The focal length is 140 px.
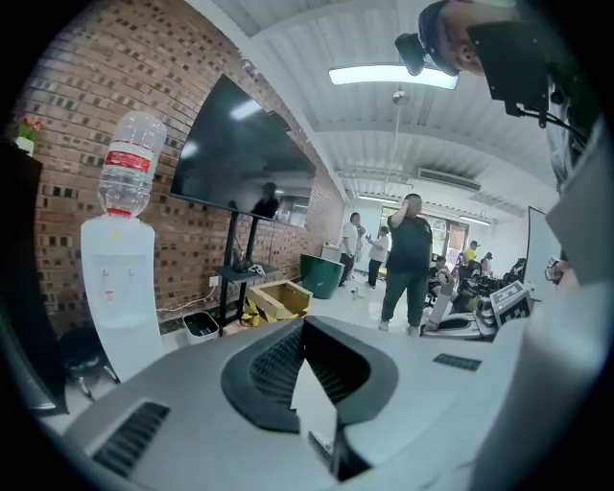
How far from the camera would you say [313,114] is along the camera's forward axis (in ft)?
6.747

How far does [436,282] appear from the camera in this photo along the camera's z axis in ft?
7.485

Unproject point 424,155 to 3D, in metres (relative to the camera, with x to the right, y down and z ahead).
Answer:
(2.442, -1.772, 2.276)

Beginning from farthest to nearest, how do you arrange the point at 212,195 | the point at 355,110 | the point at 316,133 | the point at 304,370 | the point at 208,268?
the point at 316,133 > the point at 355,110 > the point at 208,268 > the point at 304,370 > the point at 212,195

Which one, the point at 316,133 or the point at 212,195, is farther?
the point at 316,133

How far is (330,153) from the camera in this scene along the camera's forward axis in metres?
3.238

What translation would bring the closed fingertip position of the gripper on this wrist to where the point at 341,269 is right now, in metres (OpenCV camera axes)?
(0.540, 0.408, 2.156)

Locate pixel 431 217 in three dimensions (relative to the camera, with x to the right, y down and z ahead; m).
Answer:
(4.919, -0.945, 4.702)

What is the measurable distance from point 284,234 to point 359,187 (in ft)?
13.325

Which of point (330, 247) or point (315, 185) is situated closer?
point (315, 185)

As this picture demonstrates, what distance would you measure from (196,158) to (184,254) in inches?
29.26

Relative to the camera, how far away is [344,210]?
18.491 ft

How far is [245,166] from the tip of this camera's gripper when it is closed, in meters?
0.966

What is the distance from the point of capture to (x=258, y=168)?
918 mm

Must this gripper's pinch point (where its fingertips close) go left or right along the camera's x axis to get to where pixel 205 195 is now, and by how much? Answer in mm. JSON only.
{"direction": "left", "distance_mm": 530}

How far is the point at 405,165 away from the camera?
9.349 ft

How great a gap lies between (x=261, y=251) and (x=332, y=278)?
1174mm

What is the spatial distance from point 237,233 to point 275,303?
0.874 meters

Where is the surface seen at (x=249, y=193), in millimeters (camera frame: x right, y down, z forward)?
(-377, -320, 911)

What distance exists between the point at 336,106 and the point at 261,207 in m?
2.175

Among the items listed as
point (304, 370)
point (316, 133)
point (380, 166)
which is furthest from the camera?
point (380, 166)

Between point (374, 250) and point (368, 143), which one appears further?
point (374, 250)

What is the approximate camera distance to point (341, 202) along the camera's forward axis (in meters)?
4.986

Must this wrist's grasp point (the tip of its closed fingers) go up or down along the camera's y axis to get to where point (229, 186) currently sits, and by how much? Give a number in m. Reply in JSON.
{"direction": "up", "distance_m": 0.373}

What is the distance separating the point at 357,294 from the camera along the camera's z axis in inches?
107.49

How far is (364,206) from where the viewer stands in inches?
212.79

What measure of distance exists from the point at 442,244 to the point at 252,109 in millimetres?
6910
